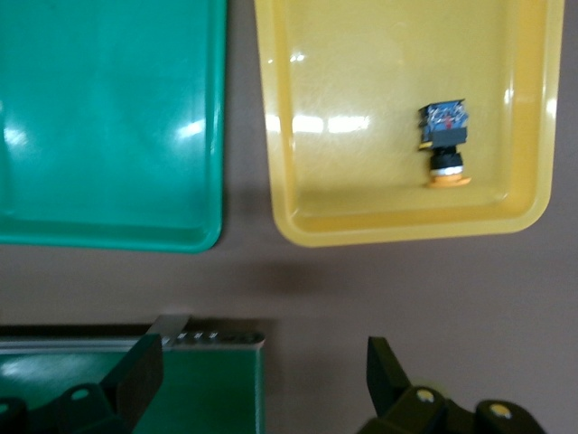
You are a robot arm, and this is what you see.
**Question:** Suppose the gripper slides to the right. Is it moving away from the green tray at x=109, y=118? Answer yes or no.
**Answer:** Yes

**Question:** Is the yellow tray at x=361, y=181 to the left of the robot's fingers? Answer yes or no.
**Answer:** No

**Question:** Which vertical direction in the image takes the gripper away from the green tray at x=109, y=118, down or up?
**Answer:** Down

